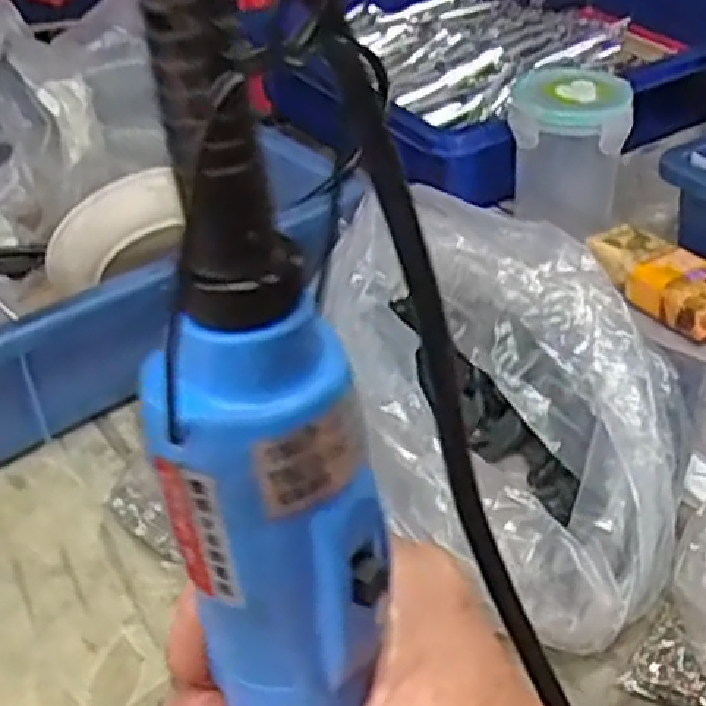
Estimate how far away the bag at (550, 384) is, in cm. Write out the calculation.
Endpoints: (434, 188), (577, 654)
True size ≈ 22.2 cm
Size in the image = √((577 - 434)² + (654 - 188)²) = 487 px
Focal length ≈ 960 px
Depth = focal length · true size / size in the image = 960 · 22.2 / 487 = 43.8 cm
